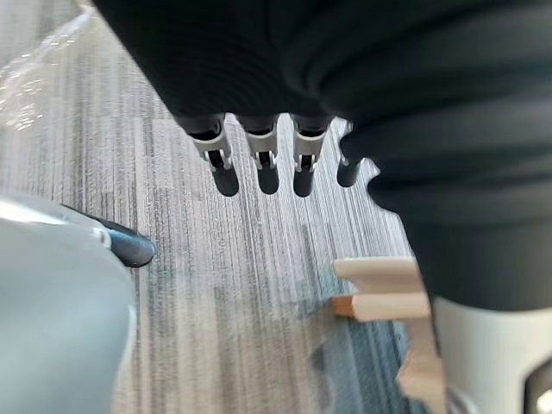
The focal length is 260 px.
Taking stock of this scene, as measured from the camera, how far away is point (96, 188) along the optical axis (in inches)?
19.30

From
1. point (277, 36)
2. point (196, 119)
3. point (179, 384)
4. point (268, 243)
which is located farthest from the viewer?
point (268, 243)

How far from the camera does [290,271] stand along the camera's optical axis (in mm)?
578

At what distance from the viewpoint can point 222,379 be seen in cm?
48.8

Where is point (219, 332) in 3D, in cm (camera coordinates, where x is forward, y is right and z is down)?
(50.2, -12.2, 22.6)

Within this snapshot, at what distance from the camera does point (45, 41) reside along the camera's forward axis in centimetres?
52.0

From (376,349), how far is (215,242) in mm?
441

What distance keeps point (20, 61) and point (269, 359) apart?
0.759 meters

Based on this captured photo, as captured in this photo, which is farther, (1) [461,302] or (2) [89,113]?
(2) [89,113]

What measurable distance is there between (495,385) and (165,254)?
0.517 metres

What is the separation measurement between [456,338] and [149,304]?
0.512 meters

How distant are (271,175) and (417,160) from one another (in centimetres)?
12.8

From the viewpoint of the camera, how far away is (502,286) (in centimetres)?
6.1

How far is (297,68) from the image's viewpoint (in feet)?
0.212

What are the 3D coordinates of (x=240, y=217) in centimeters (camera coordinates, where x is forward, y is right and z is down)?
(56.9, -9.4, 0.6)

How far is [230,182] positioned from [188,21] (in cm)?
10.6

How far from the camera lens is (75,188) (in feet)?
1.571

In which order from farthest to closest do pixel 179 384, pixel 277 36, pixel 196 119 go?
pixel 179 384
pixel 196 119
pixel 277 36

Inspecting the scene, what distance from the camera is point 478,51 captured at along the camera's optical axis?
0.044 m

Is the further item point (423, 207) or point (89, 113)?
point (89, 113)

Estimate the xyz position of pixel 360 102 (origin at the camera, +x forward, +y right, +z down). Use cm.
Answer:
(6.0, 1.8, -2.6)

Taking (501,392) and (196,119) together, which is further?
(196,119)

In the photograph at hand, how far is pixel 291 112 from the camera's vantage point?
9.0 cm
